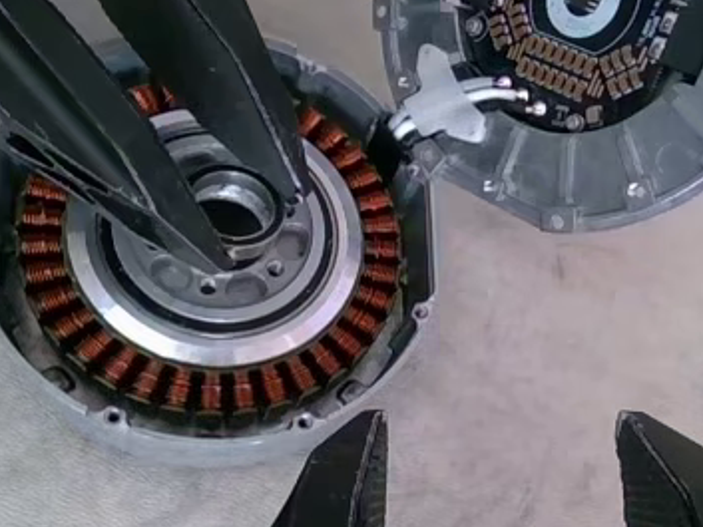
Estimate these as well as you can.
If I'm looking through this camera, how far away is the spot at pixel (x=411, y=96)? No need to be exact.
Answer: 0.17 m.
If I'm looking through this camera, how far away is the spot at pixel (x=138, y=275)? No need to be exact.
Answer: 0.15 m.
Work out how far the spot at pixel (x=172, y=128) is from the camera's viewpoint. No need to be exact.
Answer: 0.16 m.
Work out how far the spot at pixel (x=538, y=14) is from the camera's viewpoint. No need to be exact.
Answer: 0.16 m.
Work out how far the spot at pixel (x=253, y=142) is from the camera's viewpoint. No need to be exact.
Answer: 0.15 m.
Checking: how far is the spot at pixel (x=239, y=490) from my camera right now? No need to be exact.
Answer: 0.16 m.
